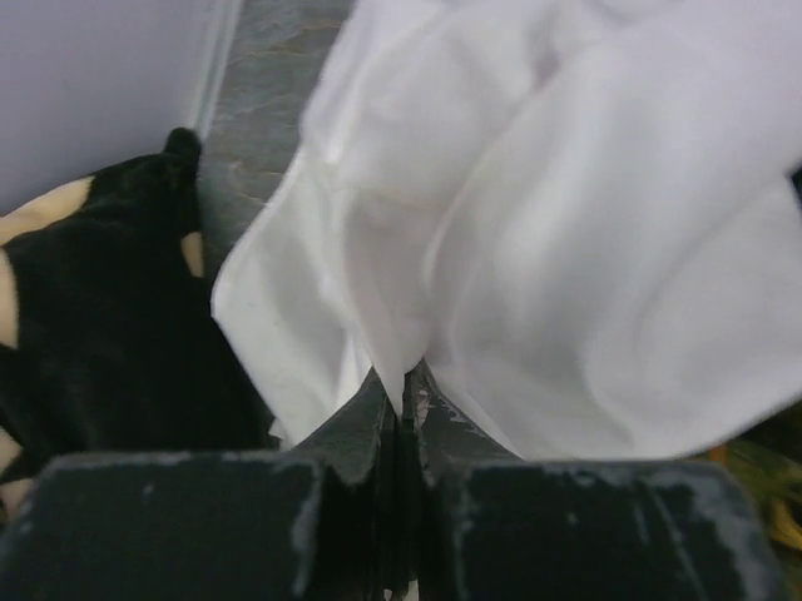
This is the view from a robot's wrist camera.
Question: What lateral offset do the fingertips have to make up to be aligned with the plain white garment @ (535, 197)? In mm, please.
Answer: right by 50 millimetres

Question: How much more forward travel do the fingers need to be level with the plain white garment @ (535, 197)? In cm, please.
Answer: around 6.3 centimetres

